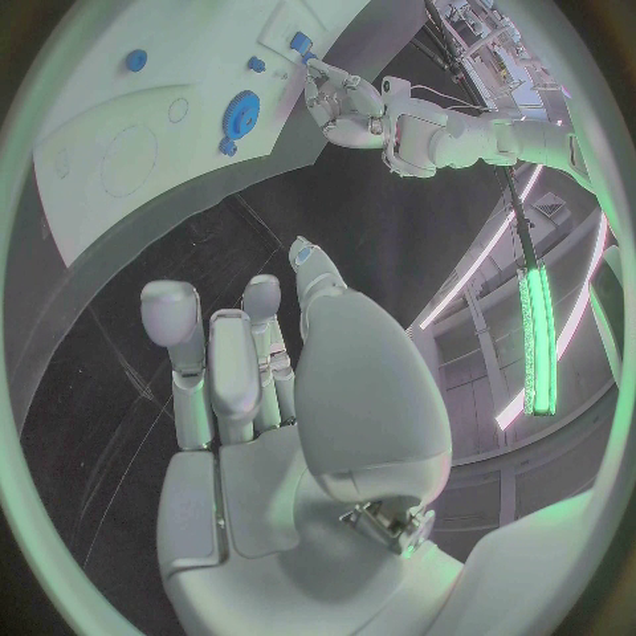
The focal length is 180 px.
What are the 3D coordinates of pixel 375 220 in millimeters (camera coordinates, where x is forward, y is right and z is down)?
(811, 318, -387)

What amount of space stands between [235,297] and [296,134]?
0.59 meters

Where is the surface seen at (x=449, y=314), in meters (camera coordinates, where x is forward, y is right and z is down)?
(2.641, 2.468, -0.038)

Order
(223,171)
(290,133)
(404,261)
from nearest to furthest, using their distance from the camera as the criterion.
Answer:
(223,171)
(290,133)
(404,261)

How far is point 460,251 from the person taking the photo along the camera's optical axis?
807 mm

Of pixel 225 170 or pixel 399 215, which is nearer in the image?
pixel 225 170

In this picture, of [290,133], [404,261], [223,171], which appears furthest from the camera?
[404,261]

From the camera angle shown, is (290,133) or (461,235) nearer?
(290,133)

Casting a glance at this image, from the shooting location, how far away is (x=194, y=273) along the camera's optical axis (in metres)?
0.66

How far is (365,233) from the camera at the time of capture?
86.2 cm

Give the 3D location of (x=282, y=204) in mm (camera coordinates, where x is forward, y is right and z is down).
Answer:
(823, -145, -452)

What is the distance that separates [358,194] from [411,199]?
0.27m

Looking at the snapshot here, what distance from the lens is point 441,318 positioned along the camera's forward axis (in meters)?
2.76

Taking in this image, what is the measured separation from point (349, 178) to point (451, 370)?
2868 mm

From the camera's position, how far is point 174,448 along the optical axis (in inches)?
19.52

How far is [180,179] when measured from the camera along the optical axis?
174 mm

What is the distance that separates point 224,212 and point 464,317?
3.35 meters

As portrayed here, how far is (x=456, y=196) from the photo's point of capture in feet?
2.17

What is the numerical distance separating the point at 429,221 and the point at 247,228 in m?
0.95

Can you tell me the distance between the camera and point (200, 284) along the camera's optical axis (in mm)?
673

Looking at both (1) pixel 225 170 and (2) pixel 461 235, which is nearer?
(1) pixel 225 170

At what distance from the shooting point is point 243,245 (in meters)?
0.82

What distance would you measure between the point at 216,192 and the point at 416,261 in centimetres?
100.3
